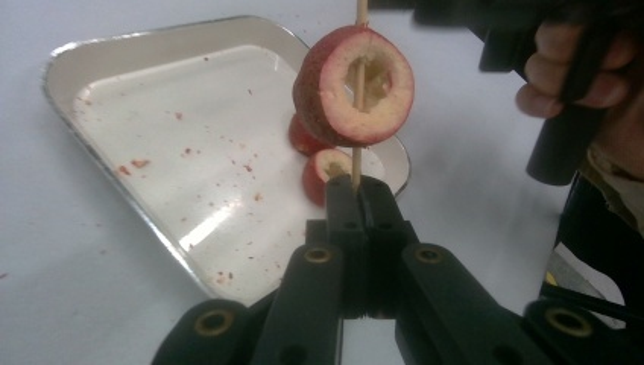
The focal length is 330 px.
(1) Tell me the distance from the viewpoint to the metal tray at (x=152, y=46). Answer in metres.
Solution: 0.173 m
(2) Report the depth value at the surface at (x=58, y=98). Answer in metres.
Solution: 0.138 m
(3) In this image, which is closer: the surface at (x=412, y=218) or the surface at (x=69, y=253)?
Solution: the surface at (x=69, y=253)
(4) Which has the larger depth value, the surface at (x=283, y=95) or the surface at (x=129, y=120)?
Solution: the surface at (x=283, y=95)
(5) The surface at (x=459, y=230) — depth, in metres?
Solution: 0.225 m
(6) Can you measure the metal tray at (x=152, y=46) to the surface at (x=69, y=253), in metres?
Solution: 0.111 m
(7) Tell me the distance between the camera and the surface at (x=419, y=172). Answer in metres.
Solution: 0.239 m
